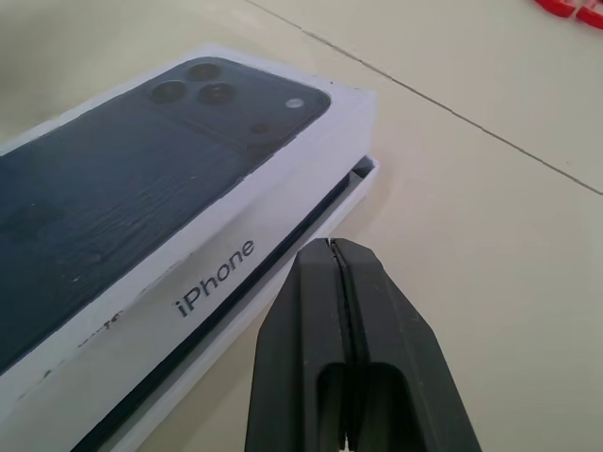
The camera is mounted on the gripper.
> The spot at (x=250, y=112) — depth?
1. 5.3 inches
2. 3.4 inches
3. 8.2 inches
1
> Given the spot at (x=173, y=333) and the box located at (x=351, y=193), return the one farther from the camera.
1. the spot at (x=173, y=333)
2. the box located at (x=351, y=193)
2
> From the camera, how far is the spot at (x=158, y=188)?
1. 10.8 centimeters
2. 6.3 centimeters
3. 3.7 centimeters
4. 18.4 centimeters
1
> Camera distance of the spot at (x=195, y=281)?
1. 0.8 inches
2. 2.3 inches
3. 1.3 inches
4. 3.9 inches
4
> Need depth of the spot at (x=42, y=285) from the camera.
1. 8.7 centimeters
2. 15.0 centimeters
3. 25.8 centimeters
1
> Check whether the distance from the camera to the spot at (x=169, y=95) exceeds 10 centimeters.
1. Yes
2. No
1
